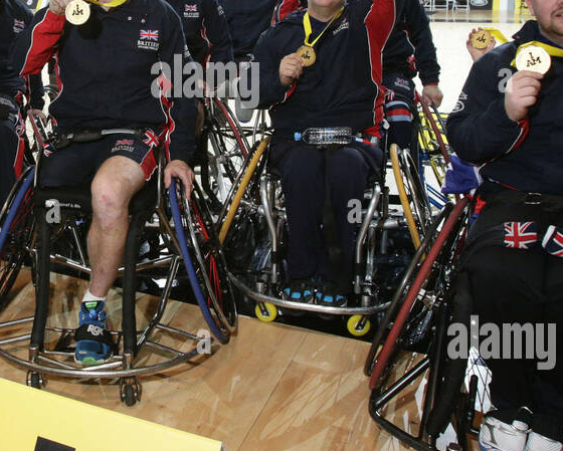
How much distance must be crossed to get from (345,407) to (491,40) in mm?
1345

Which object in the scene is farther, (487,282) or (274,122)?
(274,122)

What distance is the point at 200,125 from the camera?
285cm

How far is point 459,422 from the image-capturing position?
2.03 metres

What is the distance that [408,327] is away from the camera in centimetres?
276

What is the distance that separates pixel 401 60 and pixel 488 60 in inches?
61.5

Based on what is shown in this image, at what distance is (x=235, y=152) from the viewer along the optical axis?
506 cm

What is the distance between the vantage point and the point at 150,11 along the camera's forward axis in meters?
2.62

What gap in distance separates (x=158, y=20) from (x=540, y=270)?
5.43 feet

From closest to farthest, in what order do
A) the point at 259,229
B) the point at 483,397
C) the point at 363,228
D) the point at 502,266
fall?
1. the point at 502,266
2. the point at 483,397
3. the point at 363,228
4. the point at 259,229

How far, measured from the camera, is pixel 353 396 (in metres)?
2.41

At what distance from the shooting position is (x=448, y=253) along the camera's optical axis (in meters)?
2.33

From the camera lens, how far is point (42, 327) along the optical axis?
2297 millimetres

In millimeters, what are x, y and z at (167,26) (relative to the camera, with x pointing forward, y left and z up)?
(2638, 466, 814)

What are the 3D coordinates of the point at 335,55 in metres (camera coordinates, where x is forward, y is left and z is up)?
(2.93, -0.23, 0.75)

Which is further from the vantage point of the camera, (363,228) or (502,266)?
(363,228)

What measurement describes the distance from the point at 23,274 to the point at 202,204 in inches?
42.2

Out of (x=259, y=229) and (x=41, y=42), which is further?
(x=259, y=229)

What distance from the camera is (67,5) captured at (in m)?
2.36

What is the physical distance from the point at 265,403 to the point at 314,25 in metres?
1.61

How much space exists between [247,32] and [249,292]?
2.62 metres

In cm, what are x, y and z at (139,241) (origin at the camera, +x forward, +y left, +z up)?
(238, 51, -5)

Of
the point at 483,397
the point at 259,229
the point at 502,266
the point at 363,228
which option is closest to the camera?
the point at 502,266
